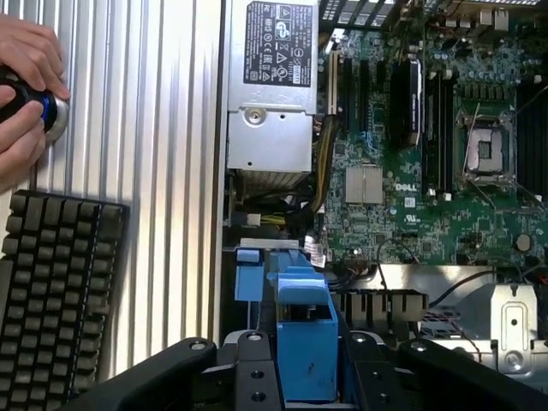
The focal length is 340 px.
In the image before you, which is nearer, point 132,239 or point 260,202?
point 260,202

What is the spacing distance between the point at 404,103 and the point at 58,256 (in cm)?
40.7

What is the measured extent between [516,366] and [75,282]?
46.0cm

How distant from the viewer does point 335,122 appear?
32.4 cm

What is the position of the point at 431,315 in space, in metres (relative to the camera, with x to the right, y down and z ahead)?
(0.182, 0.122, 0.383)

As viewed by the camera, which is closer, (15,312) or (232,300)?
(232,300)

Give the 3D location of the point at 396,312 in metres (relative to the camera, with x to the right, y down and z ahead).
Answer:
(0.119, 0.101, 0.326)

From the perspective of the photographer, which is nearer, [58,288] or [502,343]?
[502,343]

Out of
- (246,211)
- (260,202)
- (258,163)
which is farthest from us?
(260,202)

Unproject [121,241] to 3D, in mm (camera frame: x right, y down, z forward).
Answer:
(-175, 37, 387)

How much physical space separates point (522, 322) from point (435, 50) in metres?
0.32

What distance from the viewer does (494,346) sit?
0.33 m

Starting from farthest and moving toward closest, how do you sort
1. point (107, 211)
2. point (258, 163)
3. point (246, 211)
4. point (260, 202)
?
point (107, 211), point (260, 202), point (246, 211), point (258, 163)

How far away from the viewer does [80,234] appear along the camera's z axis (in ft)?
1.20

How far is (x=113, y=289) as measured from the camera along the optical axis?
1.260 ft

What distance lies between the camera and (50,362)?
14.14 inches

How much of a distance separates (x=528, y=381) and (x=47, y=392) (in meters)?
0.49

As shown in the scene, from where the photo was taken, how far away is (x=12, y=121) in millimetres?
333

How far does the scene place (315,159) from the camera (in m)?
0.33

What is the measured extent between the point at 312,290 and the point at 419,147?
1.151 ft

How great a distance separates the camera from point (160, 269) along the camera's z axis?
0.41 metres

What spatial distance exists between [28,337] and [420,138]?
50.2 centimetres

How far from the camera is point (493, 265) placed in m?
0.41
